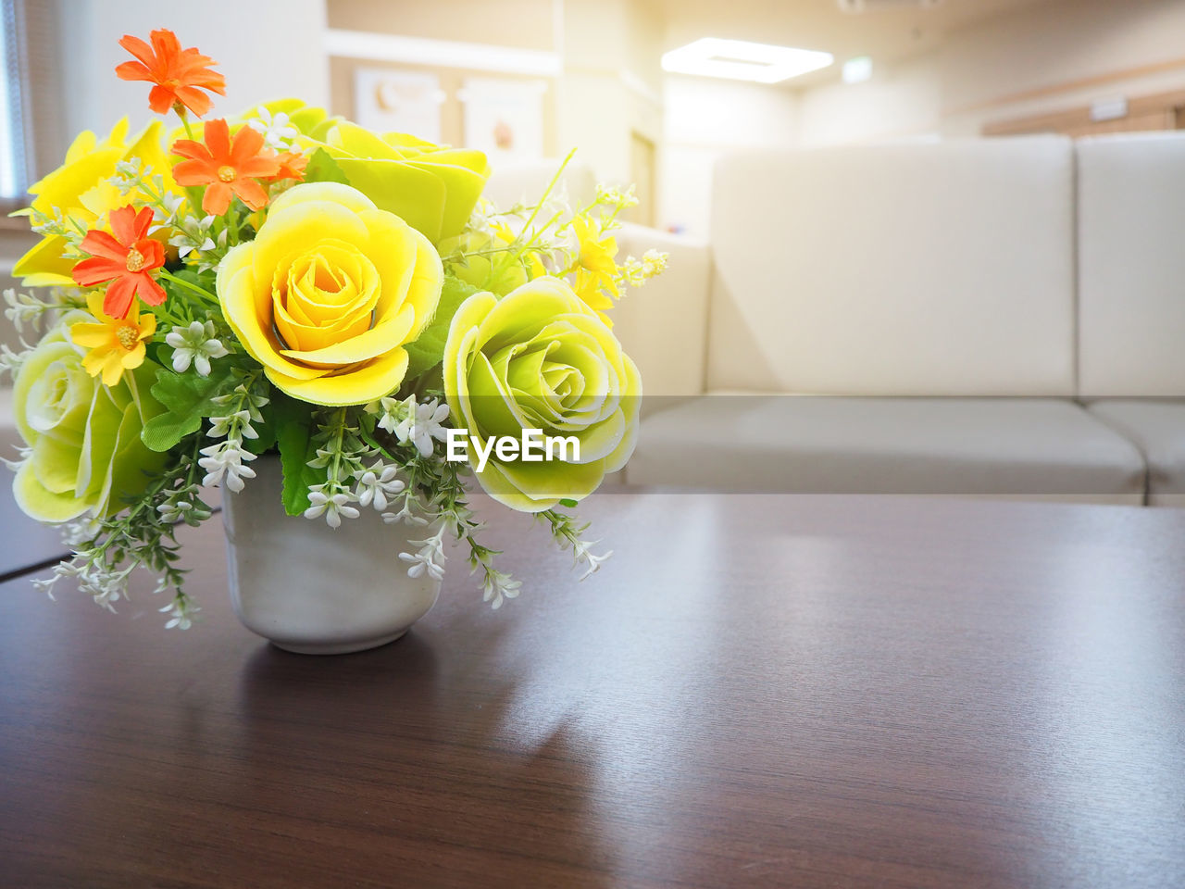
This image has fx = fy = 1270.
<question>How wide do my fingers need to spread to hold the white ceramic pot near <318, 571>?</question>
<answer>About 0.103 m.</answer>
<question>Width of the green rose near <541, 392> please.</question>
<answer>About 0.096 m.</answer>
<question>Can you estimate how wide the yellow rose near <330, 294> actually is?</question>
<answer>About 0.098 m.</answer>
